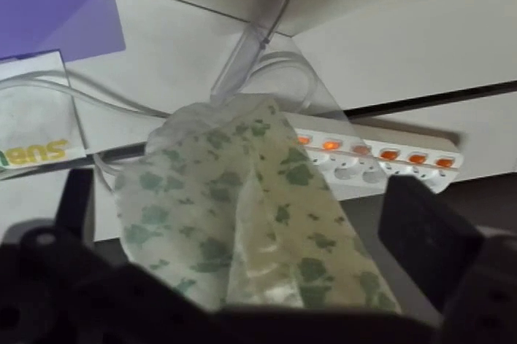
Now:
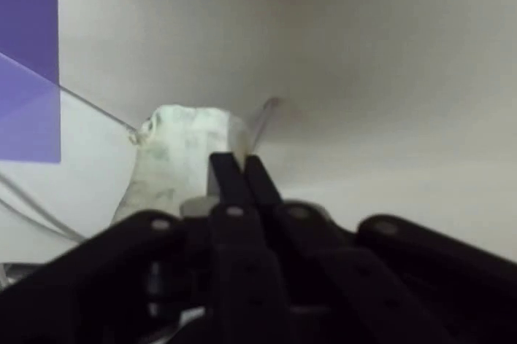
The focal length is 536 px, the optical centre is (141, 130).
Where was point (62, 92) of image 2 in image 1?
out of view
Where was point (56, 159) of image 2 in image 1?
[121, 46]
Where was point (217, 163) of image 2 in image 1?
on the gripper
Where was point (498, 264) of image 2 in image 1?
on the gripper
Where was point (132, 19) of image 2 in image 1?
out of view
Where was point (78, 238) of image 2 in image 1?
[155, 114]
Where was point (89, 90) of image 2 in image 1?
out of view
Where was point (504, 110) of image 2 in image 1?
out of view
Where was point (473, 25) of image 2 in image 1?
out of view
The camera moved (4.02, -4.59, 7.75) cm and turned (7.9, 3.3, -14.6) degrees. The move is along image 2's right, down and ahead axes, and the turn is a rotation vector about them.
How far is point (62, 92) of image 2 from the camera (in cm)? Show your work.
Same point in image 1: out of view, so can't triangulate
Depth by eye ≈ 48.3 cm
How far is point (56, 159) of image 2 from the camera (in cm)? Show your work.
Same point in image 1: (121, 46)
Lens distortion: small
Without the rotation = (121, 46) rotated by (-7.9, -3.3, 14.6) degrees = (103, 113)
Parallax in x = 103 − 56 = 47 px
Pixels from centre = 103 − 141 = -38 px
Depth = (focal length × move right − pixels from centre × move ahead) ÷ parallax = (536 × 4.02 − (-38) × 7.75) ÷ 47 = (2154.72 − (-294.5)) ÷ 47 = 2449.22 ÷ 47 = 52.1 cm
